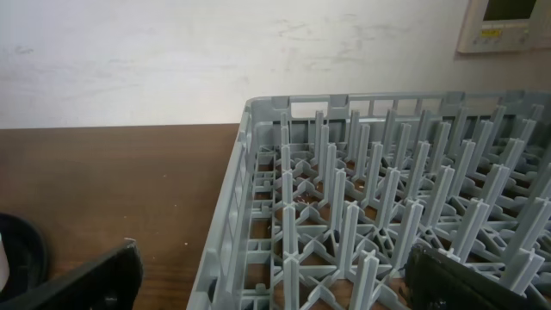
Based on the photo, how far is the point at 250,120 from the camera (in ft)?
1.289

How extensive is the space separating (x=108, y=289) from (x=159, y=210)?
32.8 cm

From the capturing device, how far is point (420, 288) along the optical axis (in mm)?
86

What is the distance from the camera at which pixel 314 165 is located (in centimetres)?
43.1

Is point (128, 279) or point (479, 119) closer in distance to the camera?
point (128, 279)

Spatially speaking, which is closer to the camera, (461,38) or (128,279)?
(128,279)

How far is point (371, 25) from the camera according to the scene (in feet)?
1.585

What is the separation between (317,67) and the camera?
52.6 cm

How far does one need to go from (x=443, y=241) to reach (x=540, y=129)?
28.5 cm

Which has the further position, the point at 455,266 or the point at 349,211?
the point at 349,211

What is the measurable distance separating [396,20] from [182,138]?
17.85 inches

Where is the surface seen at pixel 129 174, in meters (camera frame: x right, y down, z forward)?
(-0.240, 0.034, 0.466)

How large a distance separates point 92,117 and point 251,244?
526 millimetres

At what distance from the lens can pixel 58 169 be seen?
0.490 metres

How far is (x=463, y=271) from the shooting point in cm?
7.1

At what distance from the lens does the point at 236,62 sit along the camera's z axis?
533mm

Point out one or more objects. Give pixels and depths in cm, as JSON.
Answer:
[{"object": "pale wall panel", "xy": [508, 21], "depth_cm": 45.8}]

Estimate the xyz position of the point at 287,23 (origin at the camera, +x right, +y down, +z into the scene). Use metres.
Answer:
(0.025, -0.230, 0.493)
